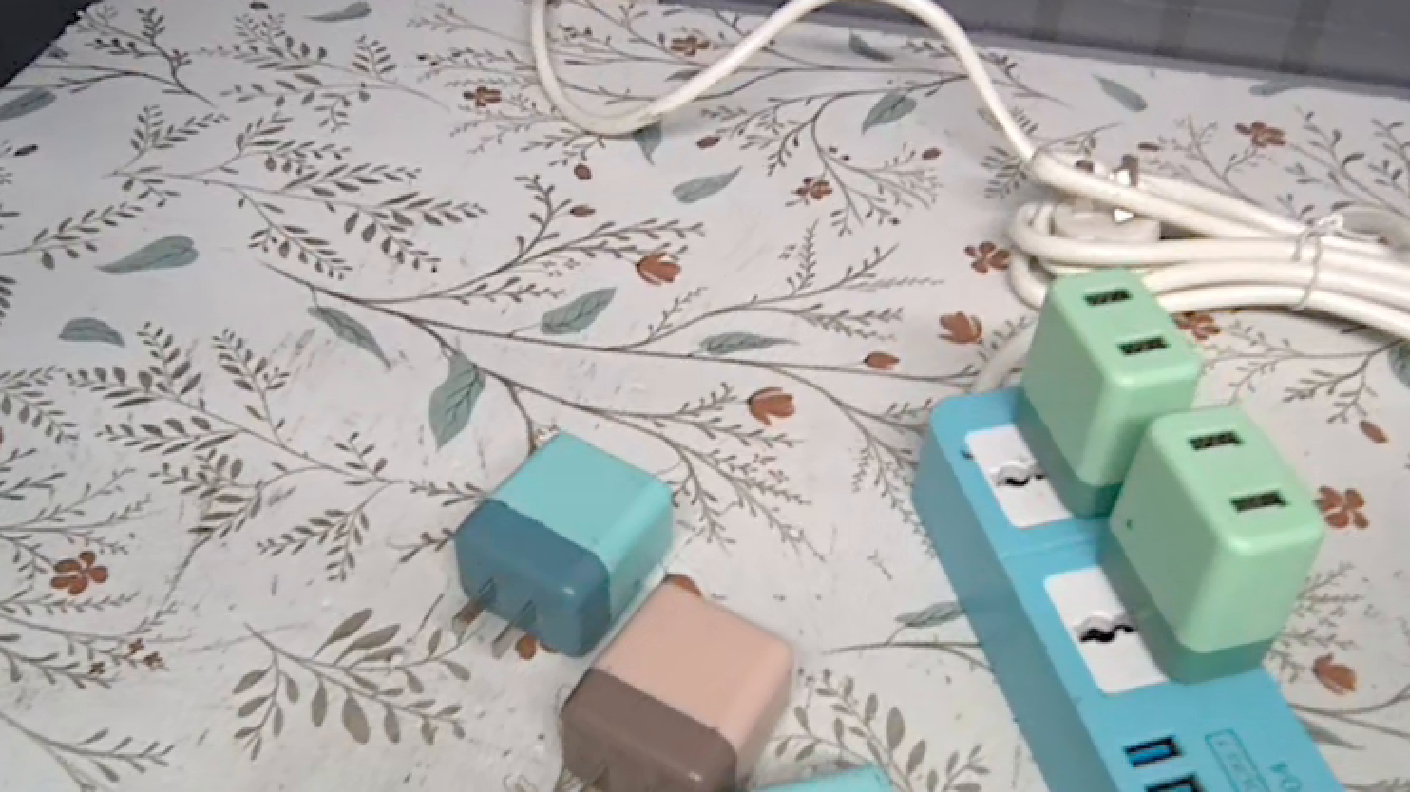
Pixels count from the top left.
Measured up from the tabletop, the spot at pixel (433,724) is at 0 centimeters.
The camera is 27 centimeters above the tabletop.
